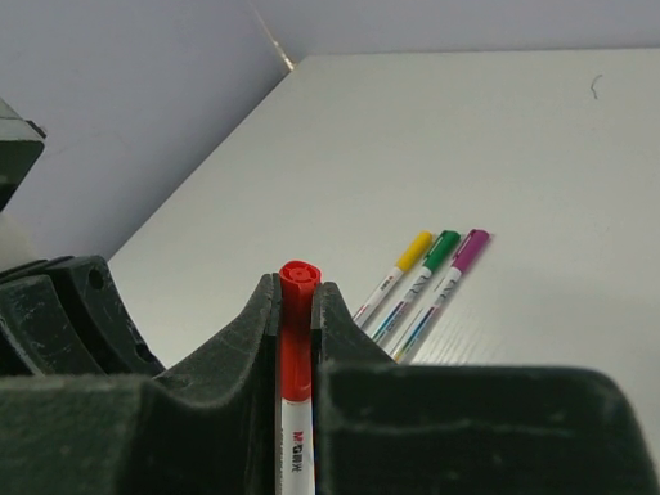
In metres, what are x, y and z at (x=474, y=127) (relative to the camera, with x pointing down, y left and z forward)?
(-0.121, -0.146, 0.509)

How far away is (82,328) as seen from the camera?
0.17 metres

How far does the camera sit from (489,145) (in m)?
0.48

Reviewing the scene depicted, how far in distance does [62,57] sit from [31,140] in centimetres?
58.4

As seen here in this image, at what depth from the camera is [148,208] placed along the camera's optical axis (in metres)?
0.77

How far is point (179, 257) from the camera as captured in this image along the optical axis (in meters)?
0.61

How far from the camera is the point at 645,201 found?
36.8cm

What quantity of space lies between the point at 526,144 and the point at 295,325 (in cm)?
41.5

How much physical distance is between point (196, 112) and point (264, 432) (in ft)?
2.57

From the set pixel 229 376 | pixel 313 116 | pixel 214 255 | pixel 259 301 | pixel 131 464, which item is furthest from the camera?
pixel 313 116

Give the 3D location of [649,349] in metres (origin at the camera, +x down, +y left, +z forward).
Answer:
(0.061, -0.192, 0.306)

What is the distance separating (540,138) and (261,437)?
457 mm

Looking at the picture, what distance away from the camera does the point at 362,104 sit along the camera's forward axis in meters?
0.64

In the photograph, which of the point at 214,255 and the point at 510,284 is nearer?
the point at 510,284

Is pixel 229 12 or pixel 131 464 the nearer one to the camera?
pixel 131 464

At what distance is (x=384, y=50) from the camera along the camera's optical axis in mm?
691

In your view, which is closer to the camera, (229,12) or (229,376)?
(229,376)

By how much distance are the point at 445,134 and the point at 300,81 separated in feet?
1.06

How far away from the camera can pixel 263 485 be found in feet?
0.22

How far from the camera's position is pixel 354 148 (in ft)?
1.92

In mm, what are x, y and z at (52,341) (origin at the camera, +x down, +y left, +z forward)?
(29, 87, 158)

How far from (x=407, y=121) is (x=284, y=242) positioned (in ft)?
0.64

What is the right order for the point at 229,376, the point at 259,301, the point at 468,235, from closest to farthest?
the point at 229,376 → the point at 259,301 → the point at 468,235
